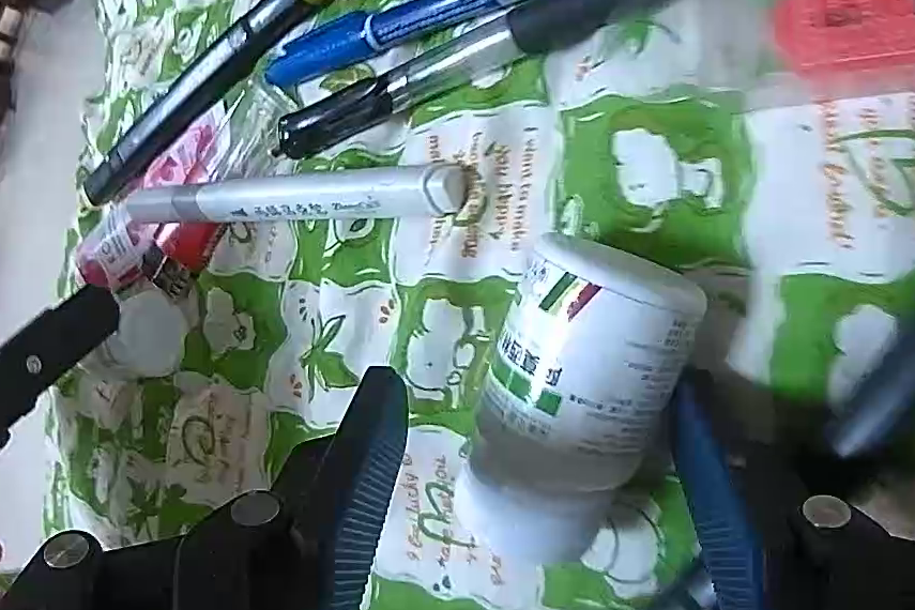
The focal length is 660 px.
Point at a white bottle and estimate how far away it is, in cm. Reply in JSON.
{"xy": [596, 339], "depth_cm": 9.8}
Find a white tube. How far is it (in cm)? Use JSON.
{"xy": [436, 189], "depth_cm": 15.1}
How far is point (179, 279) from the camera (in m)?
0.202
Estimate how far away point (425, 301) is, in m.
0.157
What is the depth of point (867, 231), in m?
0.105
